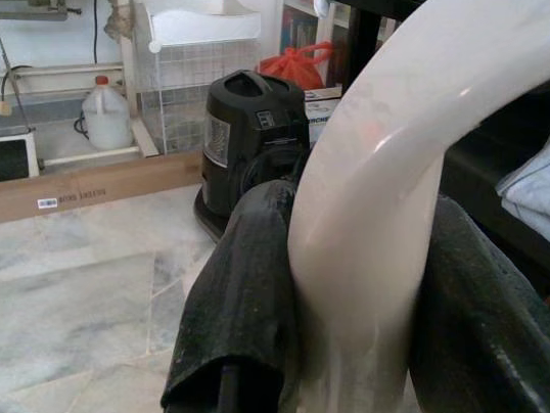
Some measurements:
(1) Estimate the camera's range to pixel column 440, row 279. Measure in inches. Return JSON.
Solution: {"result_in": 2.4}
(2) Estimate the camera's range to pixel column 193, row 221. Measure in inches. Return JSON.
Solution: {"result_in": 48.0}
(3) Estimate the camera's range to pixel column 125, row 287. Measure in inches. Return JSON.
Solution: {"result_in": 39.7}
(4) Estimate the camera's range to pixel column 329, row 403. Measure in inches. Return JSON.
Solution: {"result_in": 2.9}
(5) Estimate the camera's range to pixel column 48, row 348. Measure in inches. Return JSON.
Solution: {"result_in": 34.5}
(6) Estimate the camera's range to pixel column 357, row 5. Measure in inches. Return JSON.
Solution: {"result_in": 35.5}
